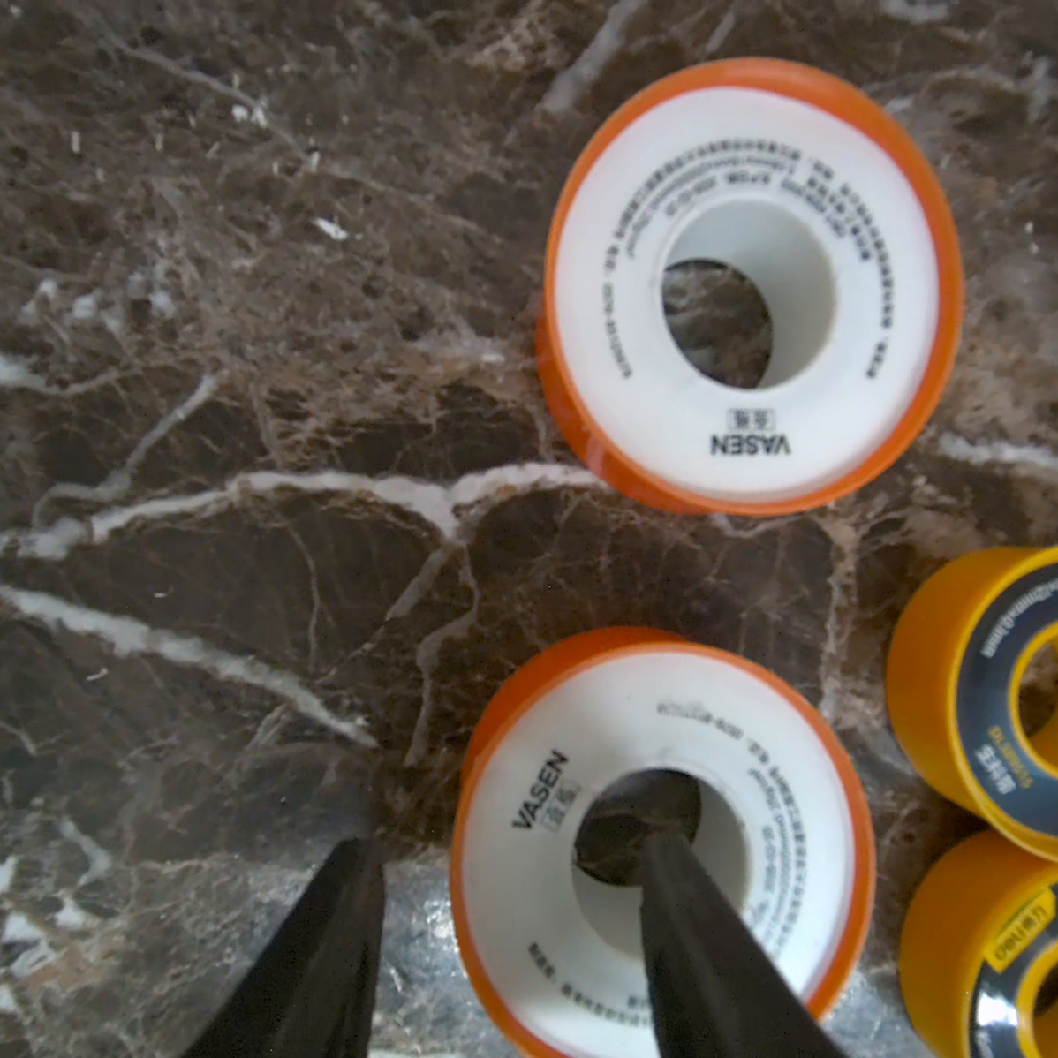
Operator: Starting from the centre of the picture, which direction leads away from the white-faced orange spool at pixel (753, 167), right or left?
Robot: left
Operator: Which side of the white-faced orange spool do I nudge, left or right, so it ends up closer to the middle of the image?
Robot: right
